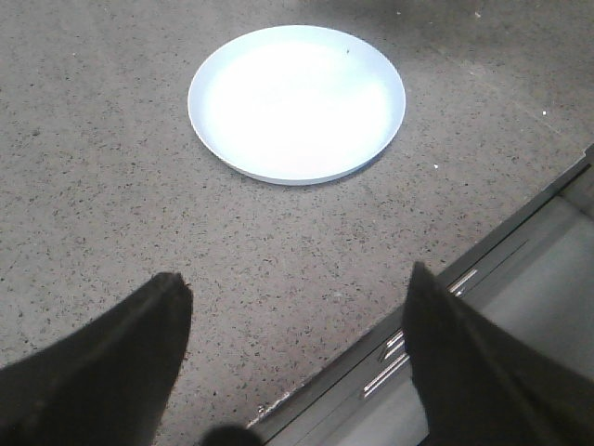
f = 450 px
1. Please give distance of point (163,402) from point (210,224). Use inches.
9.4 in
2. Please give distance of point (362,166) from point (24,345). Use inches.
10.5 in
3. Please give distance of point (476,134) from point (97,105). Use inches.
13.0 in
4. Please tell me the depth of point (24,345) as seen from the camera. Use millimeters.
291 mm
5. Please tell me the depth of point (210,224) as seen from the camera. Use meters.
0.338 m
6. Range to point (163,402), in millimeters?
103 mm
